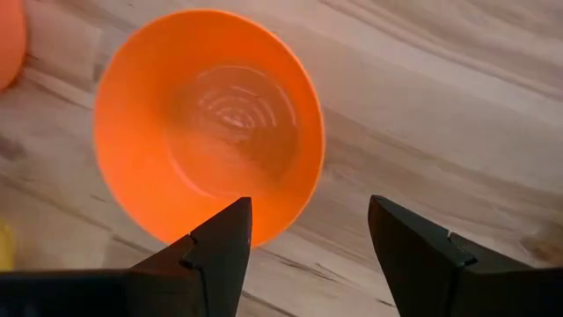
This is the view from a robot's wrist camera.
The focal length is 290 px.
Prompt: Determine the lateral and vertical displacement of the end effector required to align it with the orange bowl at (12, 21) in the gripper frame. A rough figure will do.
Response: Left: 19cm, up: 7cm

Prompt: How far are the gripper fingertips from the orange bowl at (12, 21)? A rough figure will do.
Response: 23cm

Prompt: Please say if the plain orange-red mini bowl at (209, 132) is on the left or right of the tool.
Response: Left

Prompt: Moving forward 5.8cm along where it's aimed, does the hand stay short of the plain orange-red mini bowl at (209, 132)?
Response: Yep

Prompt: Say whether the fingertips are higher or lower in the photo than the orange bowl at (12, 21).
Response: Lower

